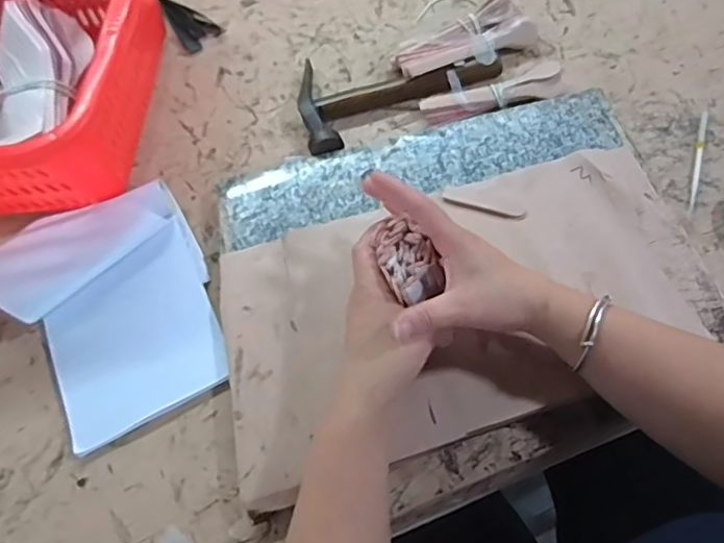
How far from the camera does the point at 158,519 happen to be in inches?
19.13

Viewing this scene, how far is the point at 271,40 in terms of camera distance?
0.716 metres

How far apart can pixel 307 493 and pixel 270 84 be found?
0.448 metres

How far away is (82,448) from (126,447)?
1.20 inches

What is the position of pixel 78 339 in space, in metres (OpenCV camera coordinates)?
(-0.225, 0.053, 0.563)

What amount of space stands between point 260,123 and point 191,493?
0.362 meters

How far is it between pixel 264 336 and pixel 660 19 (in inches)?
21.68

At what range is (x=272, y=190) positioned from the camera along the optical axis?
590mm

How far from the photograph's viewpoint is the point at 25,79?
2.150 ft

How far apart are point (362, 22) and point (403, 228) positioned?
1.204ft

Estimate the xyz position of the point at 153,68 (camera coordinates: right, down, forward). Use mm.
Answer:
(-217, -223, 702)

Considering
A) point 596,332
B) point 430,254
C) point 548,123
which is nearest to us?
point 596,332

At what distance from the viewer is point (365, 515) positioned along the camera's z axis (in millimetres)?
413

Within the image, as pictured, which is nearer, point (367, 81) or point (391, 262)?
point (391, 262)

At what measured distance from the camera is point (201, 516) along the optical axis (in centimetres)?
48.1

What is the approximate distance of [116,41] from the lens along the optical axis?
0.567m

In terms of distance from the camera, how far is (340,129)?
64.2 cm

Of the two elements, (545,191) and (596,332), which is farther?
(545,191)

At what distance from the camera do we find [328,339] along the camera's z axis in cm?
50.6

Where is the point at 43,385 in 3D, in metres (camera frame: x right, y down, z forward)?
(-0.247, 0.089, 0.558)

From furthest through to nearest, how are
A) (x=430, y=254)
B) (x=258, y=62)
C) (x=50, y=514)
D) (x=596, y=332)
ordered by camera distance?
(x=258, y=62), (x=50, y=514), (x=430, y=254), (x=596, y=332)

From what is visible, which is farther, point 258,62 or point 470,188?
point 258,62

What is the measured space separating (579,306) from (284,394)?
0.235 meters
